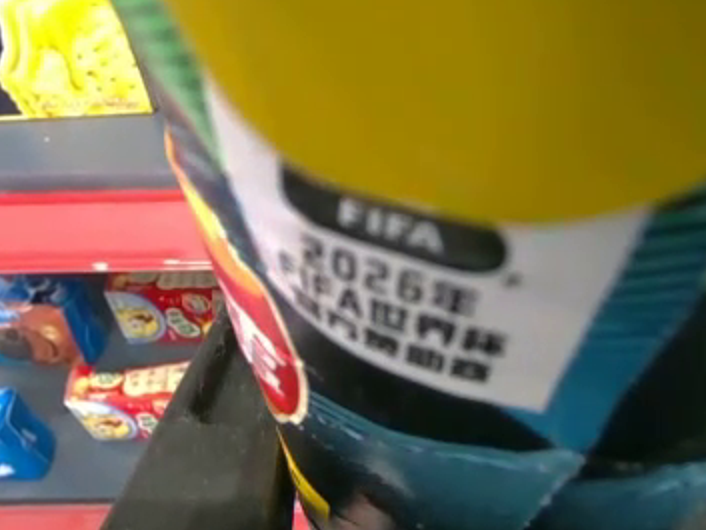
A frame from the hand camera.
At what distance from the camera does the surface at <243, 427> appear?
[A] 8.6 centimeters
[B] 4.6 centimeters
[C] 2.4 centimeters
[D] 1.3 centimeters
Answer: A
which of the surface at <235, 509> and the surface at <109, 75> does the camera see from farther away
[A] the surface at <235, 509>
[B] the surface at <109, 75>
Answer: B
How far away from the viewer does the surface at <7, 327> sit?
[A] 67.4 centimeters
[B] 98.3 centimeters
Answer: A
How far is the surface at <235, 509> from the surface at <13, 333>?
[A] 18.7 centimeters
[B] 28.8 centimeters
[C] 68.9 centimeters
[D] 44.6 centimeters
Answer: C
What is the depth value of the surface at <25, 85>?
[A] 17.5 centimeters
[B] 33.1 centimeters
Answer: B
